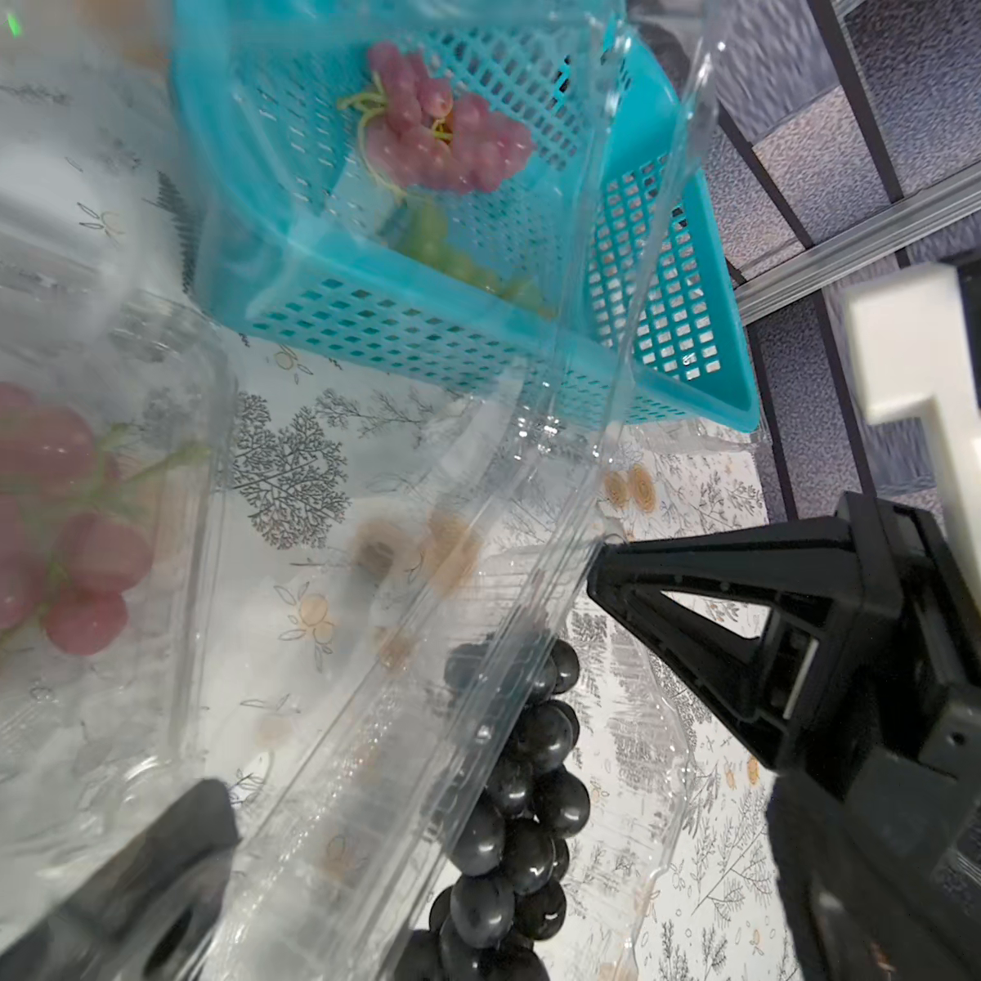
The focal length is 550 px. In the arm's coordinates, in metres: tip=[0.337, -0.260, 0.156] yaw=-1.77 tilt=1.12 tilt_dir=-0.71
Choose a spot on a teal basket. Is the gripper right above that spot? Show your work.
Teal basket: at (400, 324)
Spot straight below the gripper: (199, 780)
Offset right in the image ≈ 0.020 m
Offset up in the image ≈ 0.150 m
Image right, in the arm's axes = (cos(yaw), sin(yaw)) = (cos(-1.77), sin(-1.77)) = (-0.198, -0.980)
Image up, in the arm's axes = (-sin(yaw), cos(yaw)) = (0.980, -0.198)
Move = offset right × image right + offset up × image up = 0.020 × (-0.198, -0.980) + 0.150 × (0.980, -0.198) = (0.143, -0.049) m
Goal = tip + move = (0.337, -0.260) + (0.143, -0.049) = (0.480, -0.309) m
Distance to move = √(0.143² + (-0.049)²) = 0.151 m
Lined up (within 0.02 m)? 0.151 ≥ 0.02, so no
